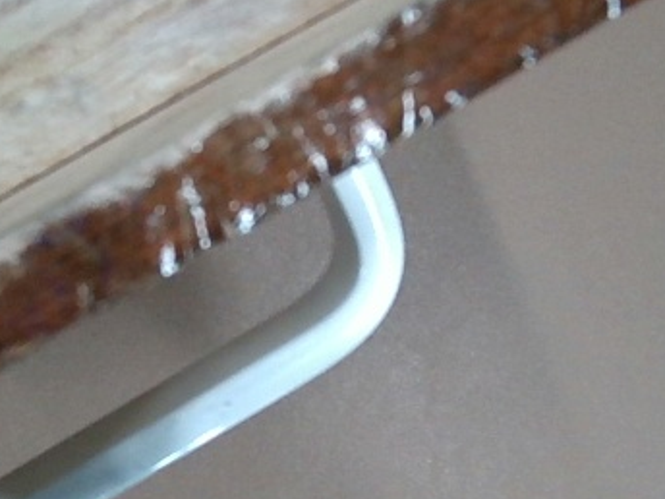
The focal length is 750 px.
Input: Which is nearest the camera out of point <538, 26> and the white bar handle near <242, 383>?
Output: Point <538, 26> is nearer.
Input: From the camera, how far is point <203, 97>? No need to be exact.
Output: Depth: 9 cm.
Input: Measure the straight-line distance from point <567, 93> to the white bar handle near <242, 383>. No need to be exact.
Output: Estimated: 20 cm.
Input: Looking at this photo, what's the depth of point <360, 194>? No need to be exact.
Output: Point <360, 194> sits about 11 cm away.
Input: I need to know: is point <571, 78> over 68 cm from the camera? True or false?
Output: False
